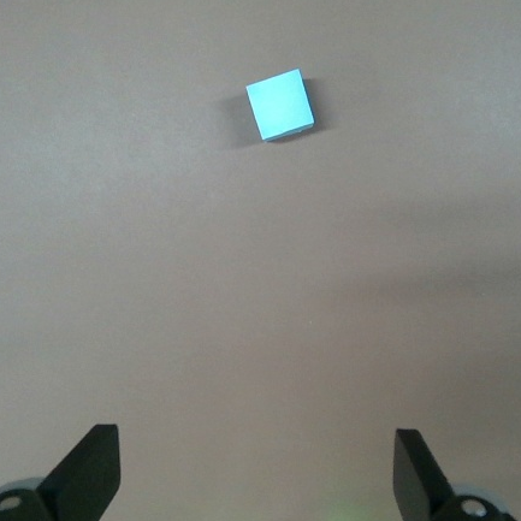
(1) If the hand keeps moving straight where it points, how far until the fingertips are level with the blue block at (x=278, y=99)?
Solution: around 368 millimetres
